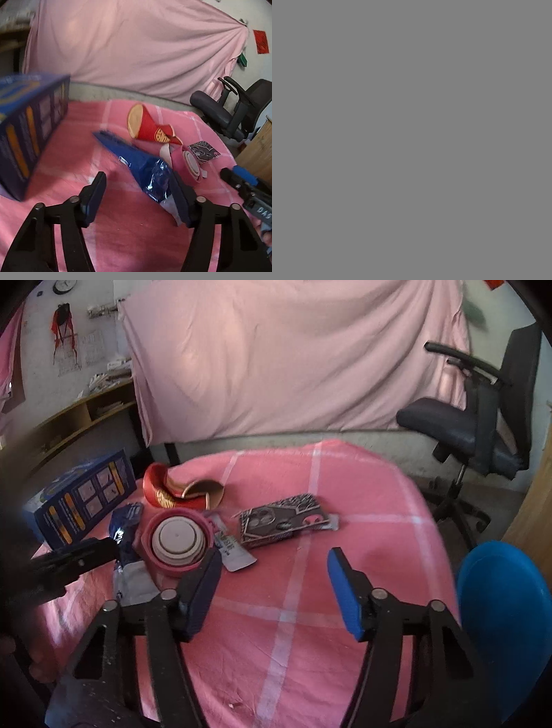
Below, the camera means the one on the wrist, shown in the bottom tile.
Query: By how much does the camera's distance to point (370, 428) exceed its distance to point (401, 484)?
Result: 0.724 m
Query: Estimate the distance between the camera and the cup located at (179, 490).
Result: 0.191 m
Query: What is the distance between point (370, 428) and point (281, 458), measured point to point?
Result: 0.875 m
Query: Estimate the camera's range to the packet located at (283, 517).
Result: 0.176 m
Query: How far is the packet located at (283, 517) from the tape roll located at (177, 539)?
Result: 0.087 m
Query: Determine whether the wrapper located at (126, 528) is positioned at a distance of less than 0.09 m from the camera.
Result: No
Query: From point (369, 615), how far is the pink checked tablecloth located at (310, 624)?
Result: 0.051 m
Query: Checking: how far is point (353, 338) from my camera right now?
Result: 0.688 m
